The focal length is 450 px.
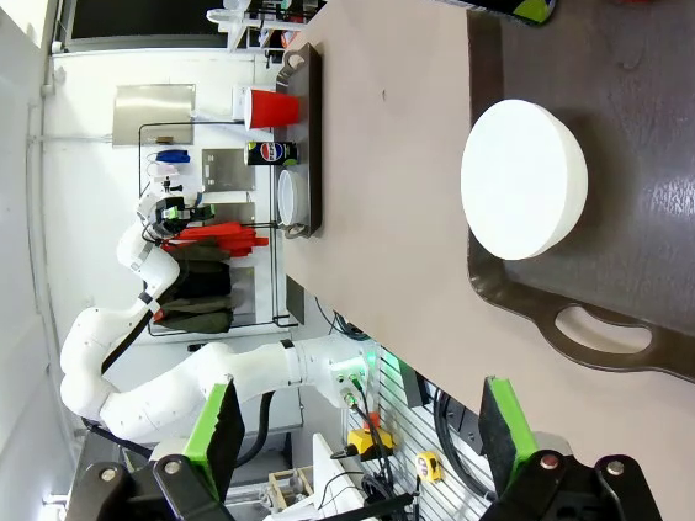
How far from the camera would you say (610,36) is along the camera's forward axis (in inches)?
9.66

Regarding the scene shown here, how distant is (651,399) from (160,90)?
4366 millimetres

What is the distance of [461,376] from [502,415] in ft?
1.19

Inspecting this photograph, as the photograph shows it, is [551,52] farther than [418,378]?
No

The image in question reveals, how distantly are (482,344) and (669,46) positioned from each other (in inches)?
12.37

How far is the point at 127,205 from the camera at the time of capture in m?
3.80

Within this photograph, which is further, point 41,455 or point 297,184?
point 41,455

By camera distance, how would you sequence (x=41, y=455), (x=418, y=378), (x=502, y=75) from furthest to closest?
(x=41, y=455) > (x=418, y=378) > (x=502, y=75)

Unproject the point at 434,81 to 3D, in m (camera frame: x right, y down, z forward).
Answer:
(0.096, -0.198, 0.463)

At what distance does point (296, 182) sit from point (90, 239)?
3550 millimetres

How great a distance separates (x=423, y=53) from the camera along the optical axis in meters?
0.48

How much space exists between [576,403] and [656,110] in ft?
0.73

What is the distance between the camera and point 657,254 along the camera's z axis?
23.8 centimetres

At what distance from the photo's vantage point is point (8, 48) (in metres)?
2.37

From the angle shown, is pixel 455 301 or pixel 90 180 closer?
pixel 455 301

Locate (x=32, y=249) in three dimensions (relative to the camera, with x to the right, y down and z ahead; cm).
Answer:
(-277.1, -10.1, 325.0)

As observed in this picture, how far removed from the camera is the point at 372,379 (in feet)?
3.29

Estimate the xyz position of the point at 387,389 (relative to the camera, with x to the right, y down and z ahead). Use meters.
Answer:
(0.088, 0.284, 0.950)

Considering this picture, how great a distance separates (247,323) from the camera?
4451mm

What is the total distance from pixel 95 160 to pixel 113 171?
0.708 ft

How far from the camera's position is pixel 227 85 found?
156.71 inches

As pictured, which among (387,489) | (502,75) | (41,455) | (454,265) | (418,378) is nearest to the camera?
(502,75)

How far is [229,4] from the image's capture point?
2.50m
